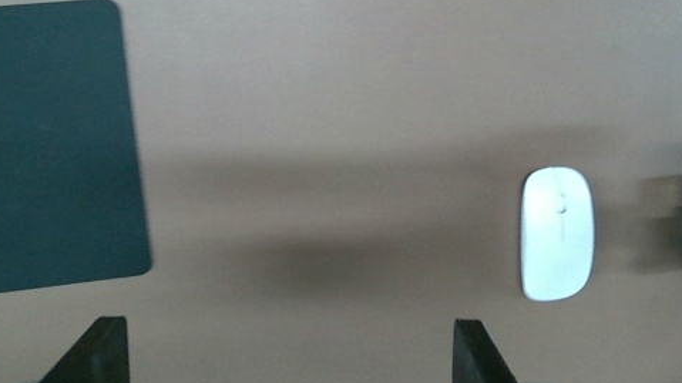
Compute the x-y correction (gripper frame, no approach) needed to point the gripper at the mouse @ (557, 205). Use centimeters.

right 19.5 and down 2.8

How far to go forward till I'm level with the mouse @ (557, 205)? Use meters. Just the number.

0.276

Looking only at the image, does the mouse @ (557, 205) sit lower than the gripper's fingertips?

no

